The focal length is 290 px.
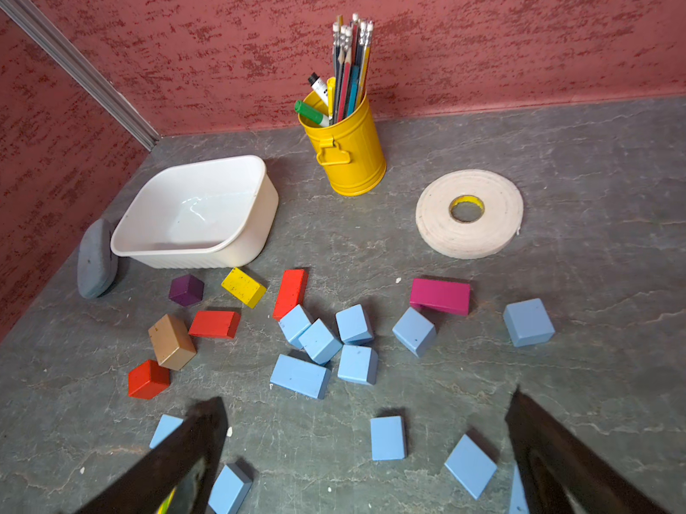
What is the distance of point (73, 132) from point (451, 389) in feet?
2.835

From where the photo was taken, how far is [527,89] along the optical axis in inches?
15.81

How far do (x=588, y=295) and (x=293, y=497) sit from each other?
1.080 feet

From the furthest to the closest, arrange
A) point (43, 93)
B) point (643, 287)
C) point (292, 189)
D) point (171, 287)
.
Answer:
1. point (43, 93)
2. point (292, 189)
3. point (171, 287)
4. point (643, 287)

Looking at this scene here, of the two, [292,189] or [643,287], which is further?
[292,189]

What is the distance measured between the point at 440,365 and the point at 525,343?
8.0 cm

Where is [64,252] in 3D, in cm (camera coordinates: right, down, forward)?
(-59.7, -0.9, 66.6)

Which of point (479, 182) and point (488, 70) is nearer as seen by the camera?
point (479, 182)

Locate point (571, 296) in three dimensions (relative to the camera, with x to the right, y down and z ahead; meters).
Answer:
(0.224, 0.036, 0.268)

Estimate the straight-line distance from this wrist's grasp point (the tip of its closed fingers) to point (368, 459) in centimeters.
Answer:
21.0

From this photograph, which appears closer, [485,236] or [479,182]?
[485,236]

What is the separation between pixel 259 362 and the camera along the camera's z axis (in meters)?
0.350

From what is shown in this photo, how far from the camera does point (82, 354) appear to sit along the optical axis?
45.4 centimetres

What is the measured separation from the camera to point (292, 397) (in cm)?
31.7

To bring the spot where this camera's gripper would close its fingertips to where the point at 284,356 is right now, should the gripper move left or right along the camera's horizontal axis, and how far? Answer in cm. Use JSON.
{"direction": "left", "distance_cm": 7.0}

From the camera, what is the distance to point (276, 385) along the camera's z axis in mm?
329

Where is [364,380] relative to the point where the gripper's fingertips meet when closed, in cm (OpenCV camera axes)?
(1.3, 5.8, 17.5)

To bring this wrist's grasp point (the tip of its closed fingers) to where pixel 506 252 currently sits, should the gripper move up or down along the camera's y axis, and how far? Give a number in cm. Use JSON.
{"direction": "up", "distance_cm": 5.4}

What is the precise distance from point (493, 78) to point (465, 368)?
38.2 cm

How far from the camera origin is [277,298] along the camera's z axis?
367 mm

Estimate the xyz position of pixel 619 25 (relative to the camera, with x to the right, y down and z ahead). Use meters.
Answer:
(0.325, -0.253, 0.311)

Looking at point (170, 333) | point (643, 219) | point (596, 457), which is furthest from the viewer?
point (170, 333)

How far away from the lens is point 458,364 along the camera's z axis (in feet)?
0.904

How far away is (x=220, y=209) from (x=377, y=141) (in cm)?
29.5

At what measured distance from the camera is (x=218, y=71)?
547 mm

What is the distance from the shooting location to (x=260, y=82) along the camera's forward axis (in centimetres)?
53.8

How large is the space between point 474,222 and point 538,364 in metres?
0.153
